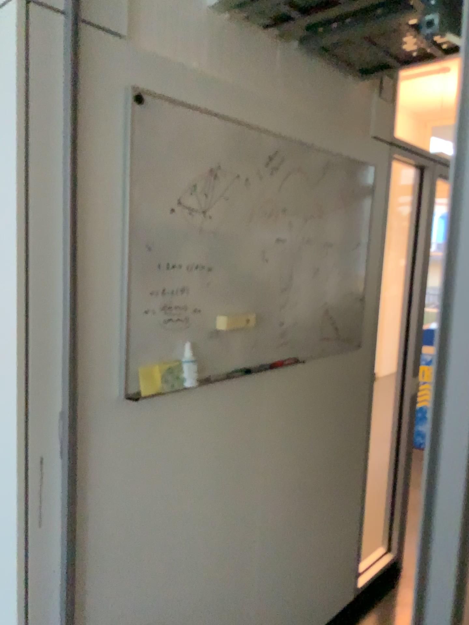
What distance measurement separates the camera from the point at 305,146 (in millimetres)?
1737

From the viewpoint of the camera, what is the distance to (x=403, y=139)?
101 inches

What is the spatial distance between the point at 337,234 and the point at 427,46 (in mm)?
671

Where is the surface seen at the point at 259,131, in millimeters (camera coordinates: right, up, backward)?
(77, 529, -1554)

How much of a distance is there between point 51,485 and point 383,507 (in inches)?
81.8

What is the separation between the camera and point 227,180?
57.8 inches

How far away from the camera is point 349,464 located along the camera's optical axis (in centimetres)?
228

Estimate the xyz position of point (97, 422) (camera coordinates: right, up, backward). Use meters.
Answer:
(-0.33, -0.29, -1.26)

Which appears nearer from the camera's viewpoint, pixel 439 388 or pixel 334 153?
pixel 439 388

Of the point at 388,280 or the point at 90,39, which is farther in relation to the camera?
the point at 388,280

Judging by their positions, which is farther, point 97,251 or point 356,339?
point 356,339

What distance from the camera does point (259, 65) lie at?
61.5 inches

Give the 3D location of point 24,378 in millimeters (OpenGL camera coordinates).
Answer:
(-455, -159, -1113)

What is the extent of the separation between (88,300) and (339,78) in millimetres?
1317

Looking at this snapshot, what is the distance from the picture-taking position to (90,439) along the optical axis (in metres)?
1.24

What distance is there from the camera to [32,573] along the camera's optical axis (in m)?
1.17

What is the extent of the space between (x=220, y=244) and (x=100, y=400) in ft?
1.80

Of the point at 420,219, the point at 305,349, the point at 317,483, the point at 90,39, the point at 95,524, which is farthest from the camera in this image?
the point at 420,219

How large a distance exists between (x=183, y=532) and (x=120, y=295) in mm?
762

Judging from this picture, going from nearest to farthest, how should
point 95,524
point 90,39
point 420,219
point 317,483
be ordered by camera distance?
point 90,39
point 95,524
point 317,483
point 420,219

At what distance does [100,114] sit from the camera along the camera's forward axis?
1.17 metres

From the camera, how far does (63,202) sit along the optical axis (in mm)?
1110

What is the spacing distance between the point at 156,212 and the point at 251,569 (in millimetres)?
1295
